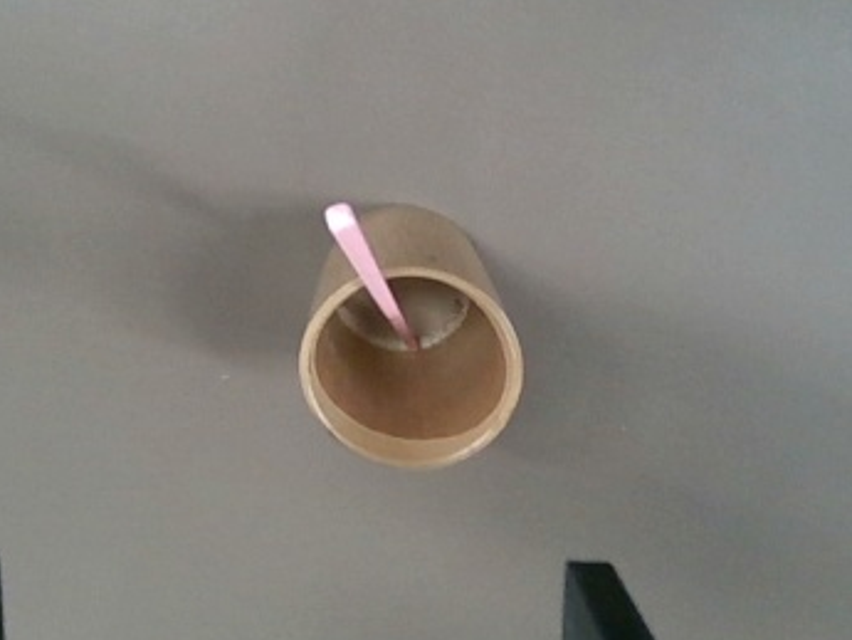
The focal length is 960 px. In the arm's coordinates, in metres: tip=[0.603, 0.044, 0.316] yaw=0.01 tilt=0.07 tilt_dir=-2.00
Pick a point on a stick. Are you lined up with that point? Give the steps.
Stick: at (369, 270)
Where the gripper would land: (335, 302)
Error right in the image ≈ 0.012 m
Error up in the image ≈ 0.019 m
Image right, in the arm's axes = (cos(yaw), sin(yaw)) = (cos(0.01), sin(0.01)) = (1.000, 0.010)
Image up, in the arm's axes = (-sin(yaw), cos(yaw)) = (-0.010, 1.000)
Move = error right × image right + error up × image up = 0.012 × (1.000, 0.010) + 0.019 × (-0.010, 1.000) = (0.012, 0.019) m
New position = tip + move = (0.603, 0.044) + (0.012, 0.019) = (0.615, 0.063) m
Length of the move = √(0.012² + 0.019²) = 0.022 m
Lined up (within 0.02 m)? 0.022 ≥ 0.02, so no
